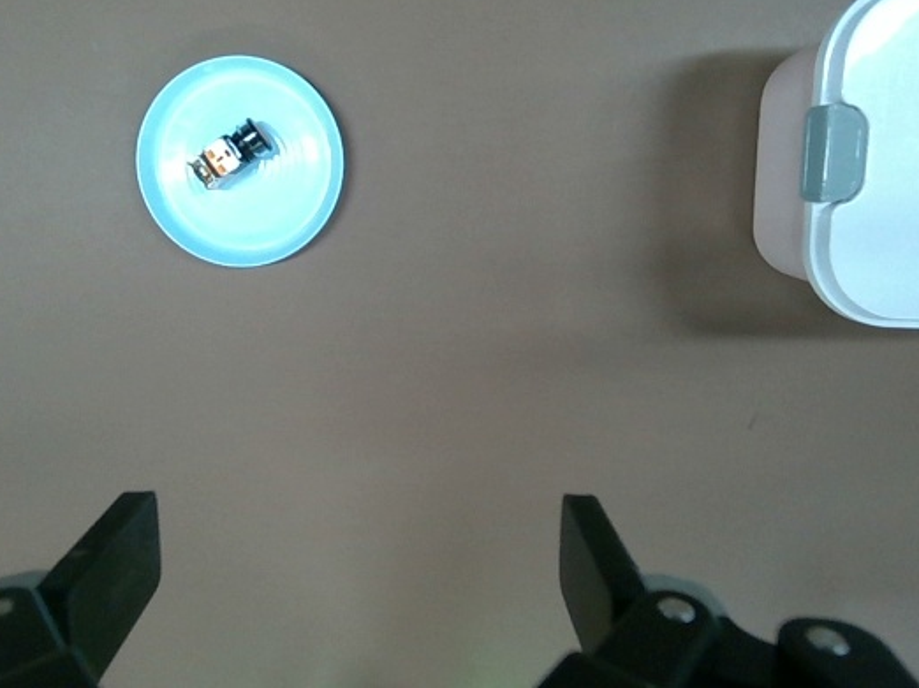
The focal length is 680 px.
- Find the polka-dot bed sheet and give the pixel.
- No polka-dot bed sheet in view.
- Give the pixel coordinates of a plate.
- x=286, y=217
